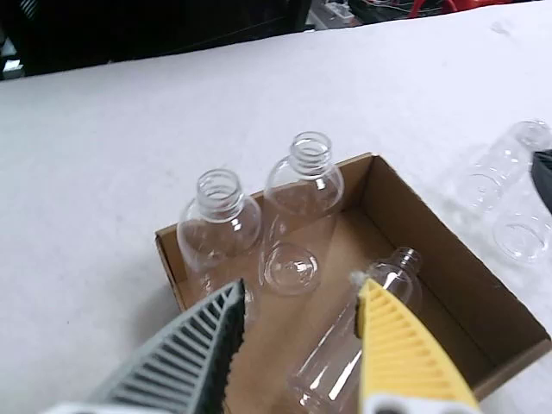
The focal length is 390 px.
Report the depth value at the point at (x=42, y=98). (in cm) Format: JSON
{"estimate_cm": 39.0}
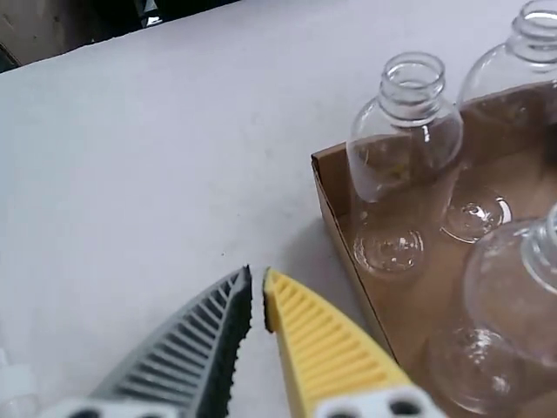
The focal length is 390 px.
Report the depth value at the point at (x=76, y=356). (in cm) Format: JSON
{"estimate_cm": 22.2}
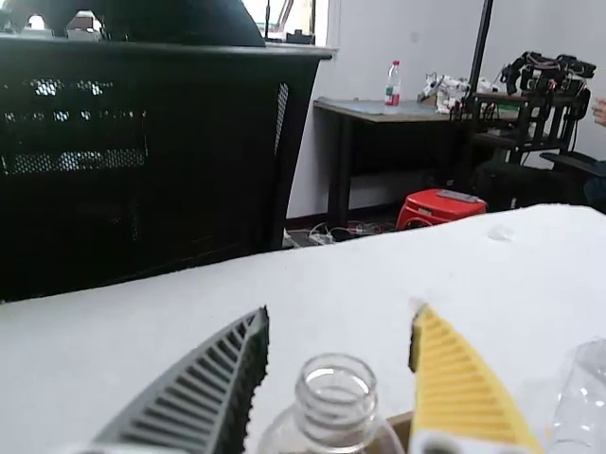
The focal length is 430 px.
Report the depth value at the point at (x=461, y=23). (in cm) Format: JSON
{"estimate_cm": 207.6}
